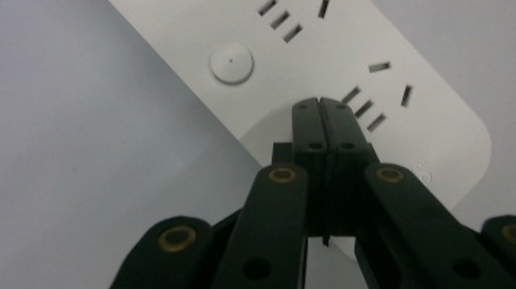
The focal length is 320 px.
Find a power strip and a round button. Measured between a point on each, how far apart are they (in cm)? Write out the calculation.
Power strip: at (272, 35), depth: about 10.9 cm
Round button: at (231, 57), depth: about 10.7 cm
Gap across the image: about 1.6 cm
Depth gap = 10.9 - 10.7 = 0.2 cm
Total distance = sqrt(gap across the image^2 + depth gap^2) = sqrt(1.6^2 + 0.2^2) = 1.6 cm
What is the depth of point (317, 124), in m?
0.09
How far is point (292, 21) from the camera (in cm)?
10.9
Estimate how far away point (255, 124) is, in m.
0.11
